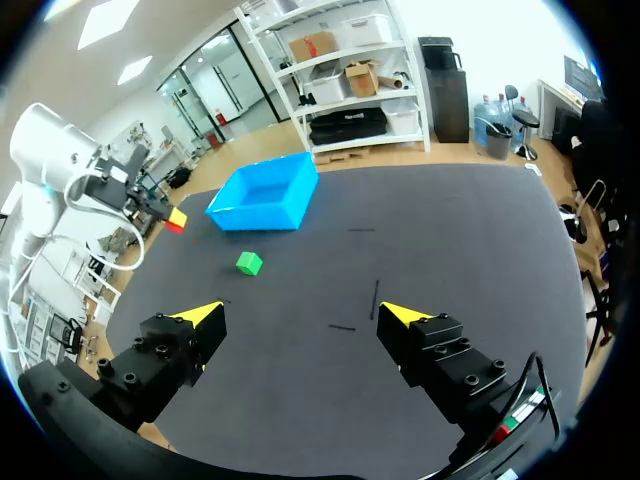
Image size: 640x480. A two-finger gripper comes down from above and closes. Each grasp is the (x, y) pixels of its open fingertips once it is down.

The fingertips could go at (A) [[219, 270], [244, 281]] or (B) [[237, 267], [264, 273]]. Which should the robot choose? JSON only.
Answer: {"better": "B", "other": "misses"}

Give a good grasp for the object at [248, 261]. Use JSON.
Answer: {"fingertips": [[248, 279], [262, 255]]}

